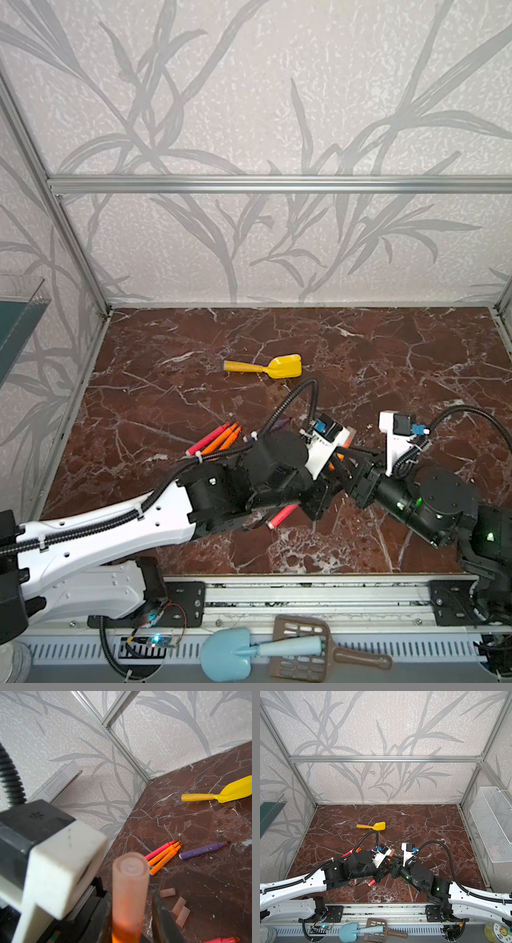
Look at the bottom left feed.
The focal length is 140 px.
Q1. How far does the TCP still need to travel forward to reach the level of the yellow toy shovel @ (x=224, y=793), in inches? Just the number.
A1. 13.0

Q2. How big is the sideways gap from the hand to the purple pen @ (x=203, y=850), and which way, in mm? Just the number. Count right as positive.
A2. 182

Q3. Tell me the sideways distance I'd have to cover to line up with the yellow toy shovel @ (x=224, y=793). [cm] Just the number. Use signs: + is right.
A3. 27.7

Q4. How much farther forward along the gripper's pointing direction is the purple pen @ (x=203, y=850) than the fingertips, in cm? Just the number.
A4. 21.3

